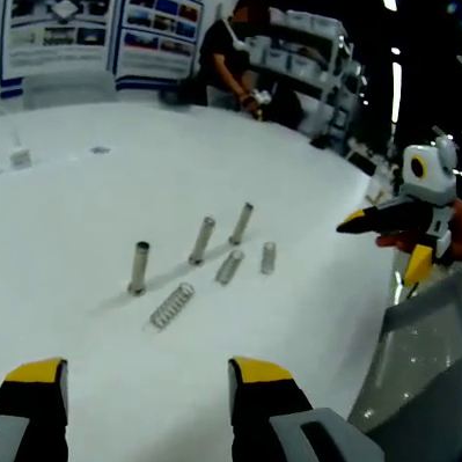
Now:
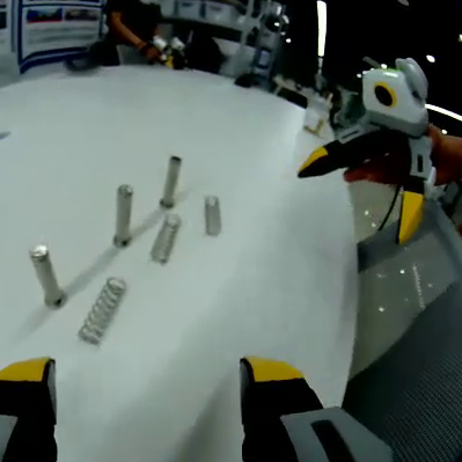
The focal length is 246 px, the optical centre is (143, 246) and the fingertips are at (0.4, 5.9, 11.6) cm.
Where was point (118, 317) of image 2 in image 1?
[182, 314]
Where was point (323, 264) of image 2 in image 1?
[351, 316]
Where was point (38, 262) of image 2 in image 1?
[140, 253]
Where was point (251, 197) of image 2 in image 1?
[304, 250]
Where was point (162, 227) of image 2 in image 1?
[227, 258]
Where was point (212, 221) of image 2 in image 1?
[267, 263]
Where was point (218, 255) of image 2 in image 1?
[267, 291]
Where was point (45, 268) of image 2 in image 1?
[143, 259]
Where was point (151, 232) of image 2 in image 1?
[218, 260]
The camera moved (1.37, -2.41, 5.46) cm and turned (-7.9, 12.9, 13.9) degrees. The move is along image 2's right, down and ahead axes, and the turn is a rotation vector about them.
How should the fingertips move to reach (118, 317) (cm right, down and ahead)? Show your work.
Match in image 1: (182, 314)
Lens distortion: small
Without the rotation = (182, 314) rotated by (7.9, -12.9, -13.9) degrees = (137, 274)
Parallax in y = 274 - 317 = -43 px
Pixels from centre = 274 - 246 = 28 px
Depth = (focal length * move down - pixels from centre * move ahead) / parallax = (246 * (-2.41) - 28 * 5.46) / (-43) = (-592.86 - 152.88) / (-43) = -745.74 / (-43) = 17.3 cm
Right of the camera = (x - centre x) * depth / focal length = (118 - 143) * 17.3 / 246 = -1.8 cm
Down from the camera = (y - centre y) * depth / focal length = (317 - 246) * 17.3 / 246 = 5.0 cm
From the fingertips = (right, down, depth) - fingertips = (-1.8, 5.0, 17.3) - (0.4, 5.9, 11.6) = (-2.2, -0.9, 5.7) cm
If I closed now, would that point be between the fingertips? no
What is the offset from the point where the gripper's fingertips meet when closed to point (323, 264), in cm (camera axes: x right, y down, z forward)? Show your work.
Match in image 1: (351, 316)
Lens distortion: too large to triangulate
Depth: about 23.1 cm
Right of the camera: about 21.0 cm
Down from the camera: about 2.1 cm
From the fingertips = (right, down, depth) - fingertips = (21.0, 2.1, 23.1) - (0.4, 5.9, 11.6) = (20.6, -3.8, 11.5) cm
If I closed now, would that point be between the fingertips? no
